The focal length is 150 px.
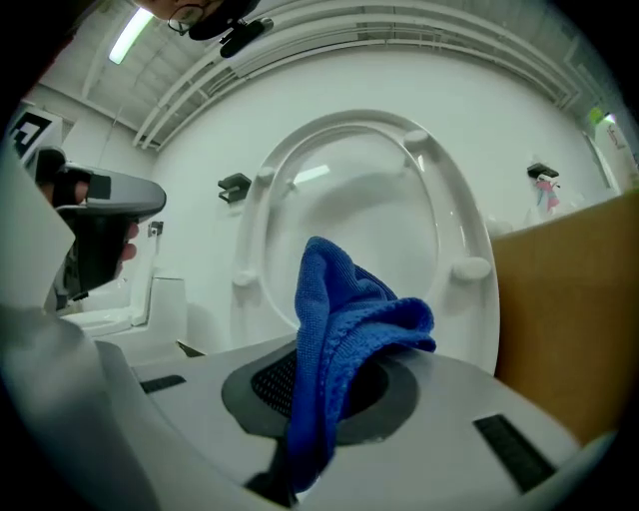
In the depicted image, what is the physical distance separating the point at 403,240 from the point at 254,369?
25.0cm

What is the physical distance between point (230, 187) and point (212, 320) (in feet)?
2.567

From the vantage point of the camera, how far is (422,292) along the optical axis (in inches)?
7.82

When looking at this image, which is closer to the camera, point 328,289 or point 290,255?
point 328,289

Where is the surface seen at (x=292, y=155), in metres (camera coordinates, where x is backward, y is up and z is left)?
(-0.253, 0.197, 0.059)

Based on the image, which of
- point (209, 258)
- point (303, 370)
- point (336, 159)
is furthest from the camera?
point (209, 258)

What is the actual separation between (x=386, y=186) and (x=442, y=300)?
0.222 meters

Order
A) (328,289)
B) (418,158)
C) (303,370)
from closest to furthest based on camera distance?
1. (303,370)
2. (328,289)
3. (418,158)

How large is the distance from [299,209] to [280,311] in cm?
21.4

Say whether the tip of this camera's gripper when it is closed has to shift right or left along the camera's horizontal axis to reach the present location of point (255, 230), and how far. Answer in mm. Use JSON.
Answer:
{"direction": "left", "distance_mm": 116}

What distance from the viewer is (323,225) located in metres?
0.286

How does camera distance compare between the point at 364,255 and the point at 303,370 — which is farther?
the point at 364,255

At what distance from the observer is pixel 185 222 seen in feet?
3.012

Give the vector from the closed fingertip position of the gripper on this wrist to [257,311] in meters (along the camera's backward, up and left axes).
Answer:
(-0.163, -0.052, 0.120)

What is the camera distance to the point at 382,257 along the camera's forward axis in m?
0.234

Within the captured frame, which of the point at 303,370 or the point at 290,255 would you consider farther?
the point at 290,255

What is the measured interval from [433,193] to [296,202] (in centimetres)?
27.6

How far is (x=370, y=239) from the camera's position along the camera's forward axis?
0.248 meters

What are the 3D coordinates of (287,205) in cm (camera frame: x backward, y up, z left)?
(-33.1, 12.1, 8.2)

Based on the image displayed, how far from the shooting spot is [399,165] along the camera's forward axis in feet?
0.850

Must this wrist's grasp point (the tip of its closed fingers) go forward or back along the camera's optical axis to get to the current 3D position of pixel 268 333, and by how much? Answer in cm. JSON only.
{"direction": "forward", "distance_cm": 15.4}

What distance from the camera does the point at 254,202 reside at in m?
0.260

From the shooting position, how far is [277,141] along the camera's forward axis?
0.741 meters

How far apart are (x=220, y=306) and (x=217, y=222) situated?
501 millimetres

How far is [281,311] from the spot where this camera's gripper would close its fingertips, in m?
0.183

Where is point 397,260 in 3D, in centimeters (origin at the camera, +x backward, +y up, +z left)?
(-22.4, -0.5, -11.9)

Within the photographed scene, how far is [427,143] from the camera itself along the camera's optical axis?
157mm
